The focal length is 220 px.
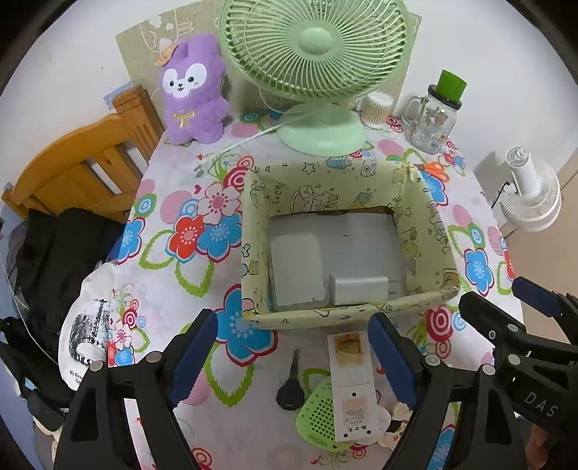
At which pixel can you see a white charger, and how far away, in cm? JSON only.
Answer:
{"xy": [359, 289], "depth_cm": 20.8}

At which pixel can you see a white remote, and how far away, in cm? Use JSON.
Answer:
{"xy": [350, 380], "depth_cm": 19.2}

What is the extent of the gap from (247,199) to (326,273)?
128mm

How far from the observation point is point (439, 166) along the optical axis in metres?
0.359

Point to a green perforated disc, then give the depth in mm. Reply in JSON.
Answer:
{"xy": [318, 416], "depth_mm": 189}

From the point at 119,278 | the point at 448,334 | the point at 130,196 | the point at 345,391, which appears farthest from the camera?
the point at 130,196

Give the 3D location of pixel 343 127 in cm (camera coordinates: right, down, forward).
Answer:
(9.7, -23.1, 35.8)

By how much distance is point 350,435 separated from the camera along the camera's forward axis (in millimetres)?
154

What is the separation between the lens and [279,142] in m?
0.371

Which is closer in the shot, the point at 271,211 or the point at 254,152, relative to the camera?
the point at 271,211

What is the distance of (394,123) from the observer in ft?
1.353

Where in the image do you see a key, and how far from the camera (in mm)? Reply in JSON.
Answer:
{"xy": [289, 387], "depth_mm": 215}

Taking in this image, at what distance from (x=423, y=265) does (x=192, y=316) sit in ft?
0.918

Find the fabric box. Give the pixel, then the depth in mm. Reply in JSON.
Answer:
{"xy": [426, 224], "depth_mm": 207}

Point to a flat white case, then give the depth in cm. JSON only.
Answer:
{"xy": [296, 268], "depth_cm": 23.4}

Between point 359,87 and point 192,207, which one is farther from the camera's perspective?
point 192,207

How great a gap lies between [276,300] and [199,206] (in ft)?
0.637

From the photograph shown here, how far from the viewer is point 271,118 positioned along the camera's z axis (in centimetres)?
40.4

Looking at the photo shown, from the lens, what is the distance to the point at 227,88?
356 mm

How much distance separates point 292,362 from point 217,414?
11.5 cm

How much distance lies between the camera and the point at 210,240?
0.953 feet

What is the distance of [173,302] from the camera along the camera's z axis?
0.255 meters

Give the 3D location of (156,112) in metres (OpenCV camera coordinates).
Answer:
(-0.308, -0.319, 0.361)
